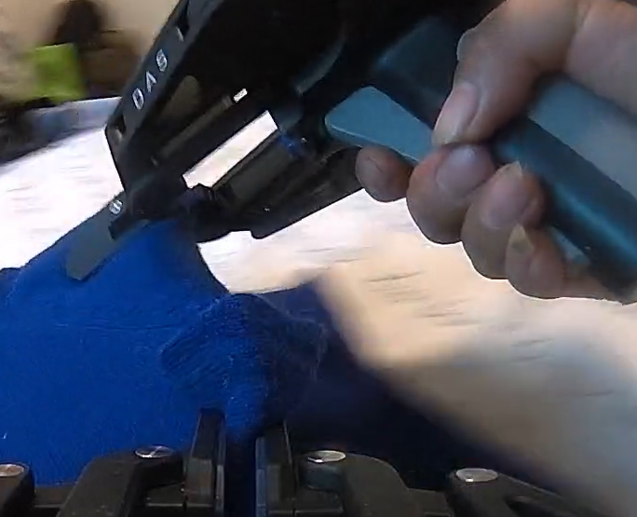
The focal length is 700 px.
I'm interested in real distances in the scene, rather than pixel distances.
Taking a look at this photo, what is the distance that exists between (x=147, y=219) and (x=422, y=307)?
0.147 m

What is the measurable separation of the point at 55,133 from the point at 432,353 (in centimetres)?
86.3

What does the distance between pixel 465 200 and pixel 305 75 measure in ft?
0.227

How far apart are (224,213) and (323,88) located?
0.224 ft

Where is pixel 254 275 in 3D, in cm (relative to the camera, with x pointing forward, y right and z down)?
(39.4, -3.6, 1.0)

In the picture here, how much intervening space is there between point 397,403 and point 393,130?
0.110 m

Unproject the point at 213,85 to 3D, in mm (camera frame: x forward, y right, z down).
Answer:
(213, -33, -55)

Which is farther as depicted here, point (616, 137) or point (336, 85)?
point (336, 85)

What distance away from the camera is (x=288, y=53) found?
8.22 inches

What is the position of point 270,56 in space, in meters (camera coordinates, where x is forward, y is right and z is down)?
(0.208, -0.014, -0.062)

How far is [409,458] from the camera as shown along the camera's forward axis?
0.766 ft

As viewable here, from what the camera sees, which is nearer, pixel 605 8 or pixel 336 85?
pixel 605 8

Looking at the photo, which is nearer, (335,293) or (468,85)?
(468,85)

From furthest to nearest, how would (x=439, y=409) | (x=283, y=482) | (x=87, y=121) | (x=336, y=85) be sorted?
(x=87, y=121), (x=439, y=409), (x=336, y=85), (x=283, y=482)

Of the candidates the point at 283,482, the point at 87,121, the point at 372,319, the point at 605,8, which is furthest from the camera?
the point at 87,121

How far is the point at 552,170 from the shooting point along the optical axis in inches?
6.87

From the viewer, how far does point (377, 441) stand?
0.800 ft

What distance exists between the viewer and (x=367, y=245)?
411 mm

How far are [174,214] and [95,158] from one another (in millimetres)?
519

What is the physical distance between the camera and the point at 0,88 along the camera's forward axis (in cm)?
224.7

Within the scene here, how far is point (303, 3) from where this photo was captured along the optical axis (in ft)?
0.638

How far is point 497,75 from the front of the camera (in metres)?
0.176

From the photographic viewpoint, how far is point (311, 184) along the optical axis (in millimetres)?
263
